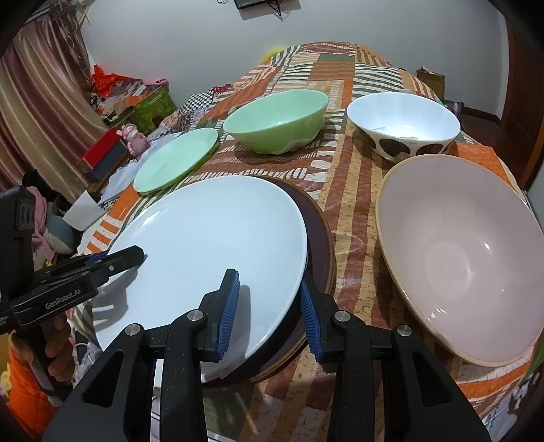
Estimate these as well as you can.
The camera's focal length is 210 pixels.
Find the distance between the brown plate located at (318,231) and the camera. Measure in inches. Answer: Roughly 5.4 in
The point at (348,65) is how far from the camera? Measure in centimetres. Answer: Roughly 40.1 cm
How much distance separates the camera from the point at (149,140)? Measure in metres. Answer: Roughly 0.931 m
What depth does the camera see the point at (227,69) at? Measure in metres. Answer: Roughly 1.274 m
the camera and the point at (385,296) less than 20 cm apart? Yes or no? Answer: Yes
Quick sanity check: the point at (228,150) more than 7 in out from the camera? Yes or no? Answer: Yes
